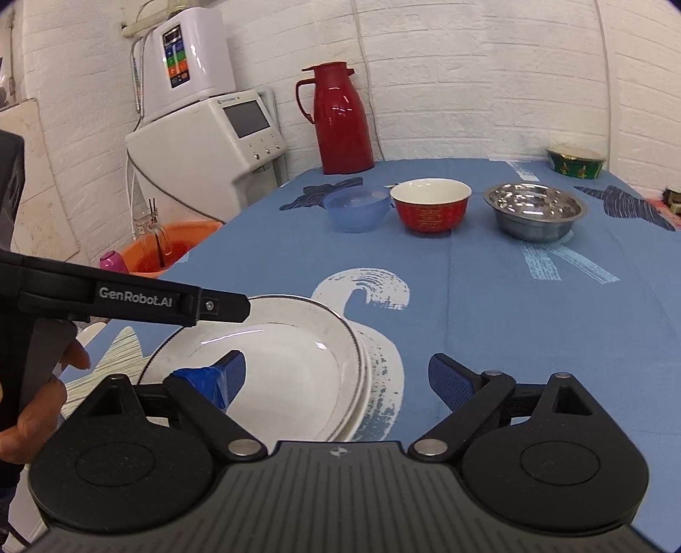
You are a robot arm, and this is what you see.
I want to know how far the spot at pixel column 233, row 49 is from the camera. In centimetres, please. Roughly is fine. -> 76 centimeters
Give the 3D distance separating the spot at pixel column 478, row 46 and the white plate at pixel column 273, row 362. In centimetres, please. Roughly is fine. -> 83 centimeters
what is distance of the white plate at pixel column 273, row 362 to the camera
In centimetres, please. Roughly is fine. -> 21 centimeters
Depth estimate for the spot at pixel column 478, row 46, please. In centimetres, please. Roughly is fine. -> 58 centimeters
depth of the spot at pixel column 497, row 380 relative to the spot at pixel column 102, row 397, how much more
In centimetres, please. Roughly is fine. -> 2 centimeters
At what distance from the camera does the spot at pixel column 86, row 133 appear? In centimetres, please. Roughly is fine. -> 69 centimeters
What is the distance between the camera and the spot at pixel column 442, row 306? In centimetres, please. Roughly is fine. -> 28 centimeters
